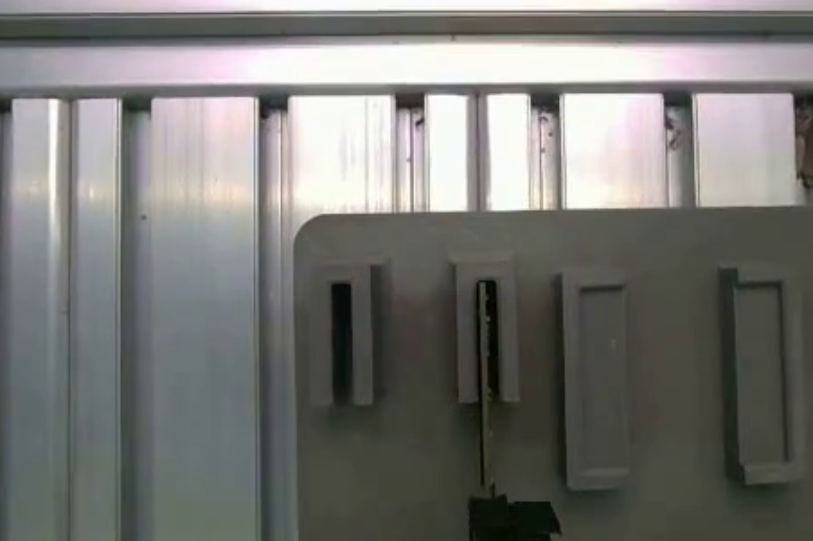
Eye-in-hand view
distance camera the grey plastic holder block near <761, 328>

19.3 centimeters.

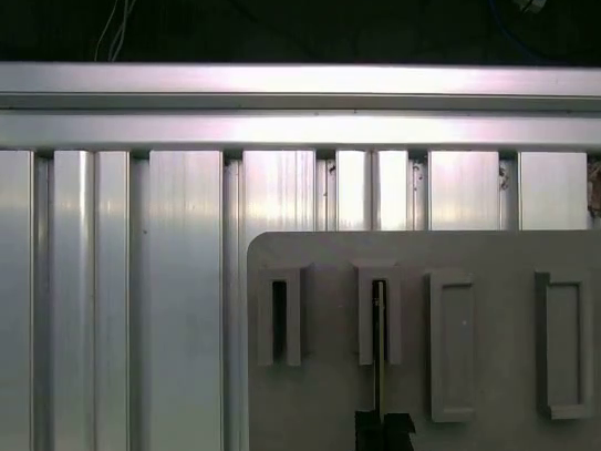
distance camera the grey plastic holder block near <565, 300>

17.4 centimeters.

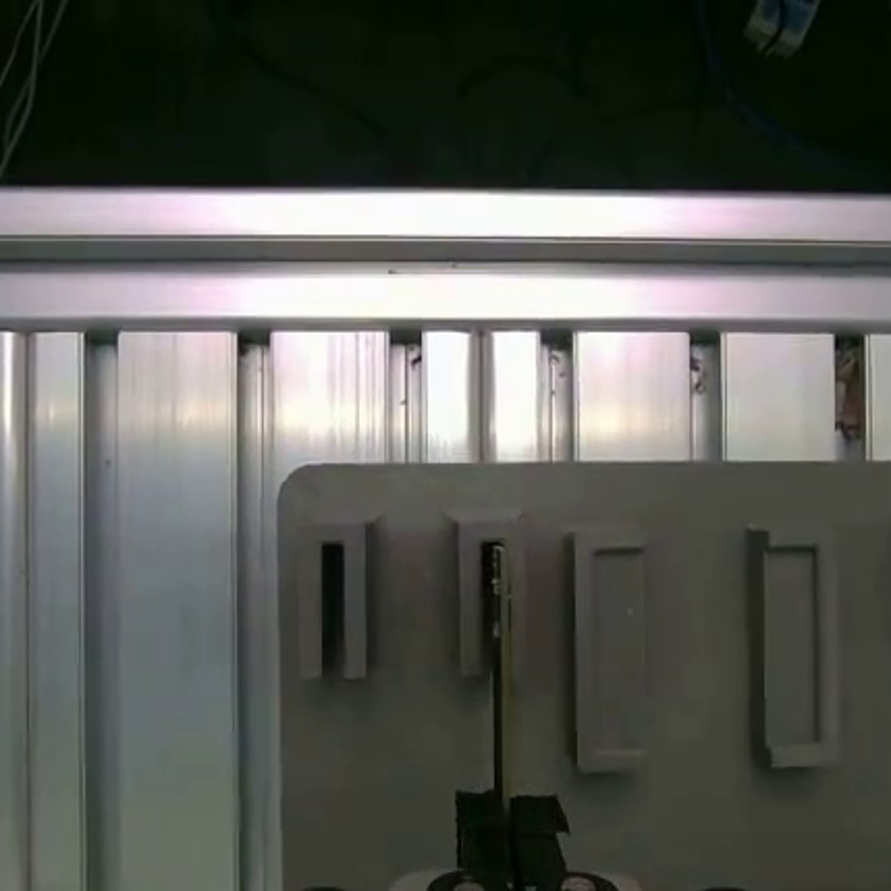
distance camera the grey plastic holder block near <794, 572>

20.2 centimeters.

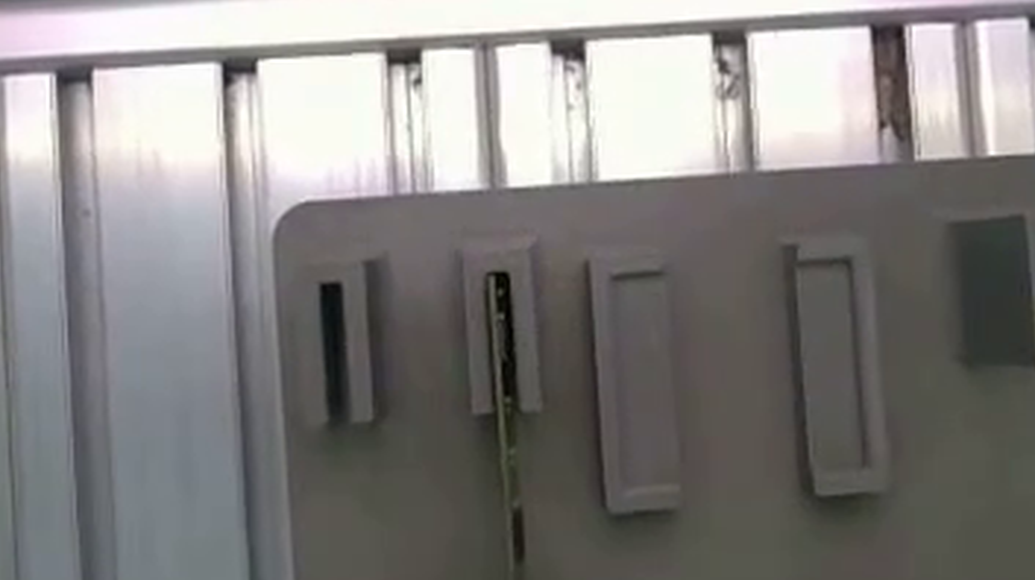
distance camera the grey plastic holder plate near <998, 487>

27.5 centimeters.

